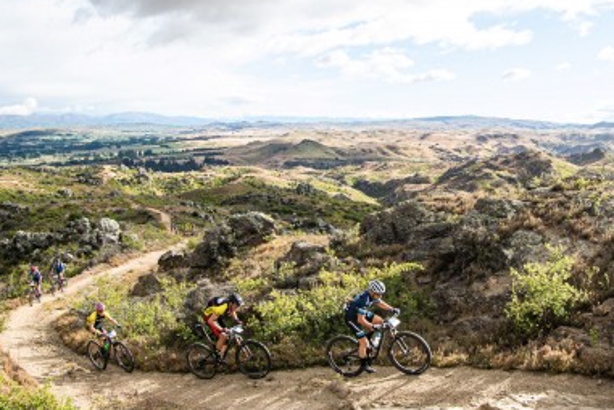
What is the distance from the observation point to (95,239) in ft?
186

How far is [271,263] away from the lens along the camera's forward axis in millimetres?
30561

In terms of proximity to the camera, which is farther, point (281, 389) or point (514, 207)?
point (514, 207)

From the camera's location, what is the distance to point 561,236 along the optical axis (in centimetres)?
2022

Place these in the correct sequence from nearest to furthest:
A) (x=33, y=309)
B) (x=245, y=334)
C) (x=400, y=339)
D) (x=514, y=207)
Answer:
(x=400, y=339) < (x=245, y=334) < (x=514, y=207) < (x=33, y=309)

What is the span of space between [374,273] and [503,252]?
533 centimetres

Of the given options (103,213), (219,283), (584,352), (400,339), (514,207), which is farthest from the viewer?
(103,213)

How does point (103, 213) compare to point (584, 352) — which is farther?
point (103, 213)

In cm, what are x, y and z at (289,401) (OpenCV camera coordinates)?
(-32, 521, 1584)

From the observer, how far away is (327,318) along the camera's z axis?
19.2 metres

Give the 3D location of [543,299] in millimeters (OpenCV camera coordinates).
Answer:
(6721, 2715, 15383)

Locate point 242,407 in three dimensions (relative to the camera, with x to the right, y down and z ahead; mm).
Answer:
(-1528, 5398, 16171)

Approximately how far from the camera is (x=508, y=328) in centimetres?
1598

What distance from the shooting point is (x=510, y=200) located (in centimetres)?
2643

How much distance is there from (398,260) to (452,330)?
7.27m

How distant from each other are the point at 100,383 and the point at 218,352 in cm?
494

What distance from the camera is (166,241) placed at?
210ft

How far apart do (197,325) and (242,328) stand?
3.29 metres

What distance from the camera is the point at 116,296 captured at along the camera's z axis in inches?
1324

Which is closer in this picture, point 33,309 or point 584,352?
point 584,352

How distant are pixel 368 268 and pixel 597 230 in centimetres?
933

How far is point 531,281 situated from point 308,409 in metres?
7.09

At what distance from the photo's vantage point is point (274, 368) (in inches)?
731
